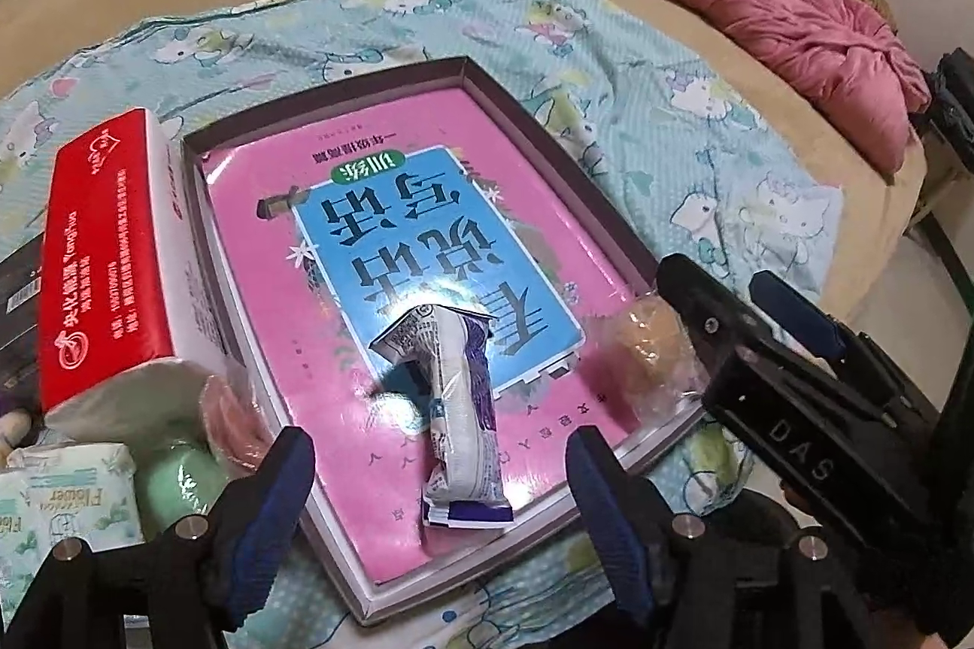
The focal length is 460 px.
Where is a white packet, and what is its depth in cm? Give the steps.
Location: (459, 412)
Endpoints: (430, 305), (451, 527)
Span in pixels = √((451 - 430)² + (527 - 305)²) = 223 px
True span ≈ 9.8 cm
Distance from the camera = focal length × true span / span in pixels = 460 × 9.8 / 223 = 20.2 cm
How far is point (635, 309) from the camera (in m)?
0.221
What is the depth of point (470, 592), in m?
0.185
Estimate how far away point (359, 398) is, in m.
0.223
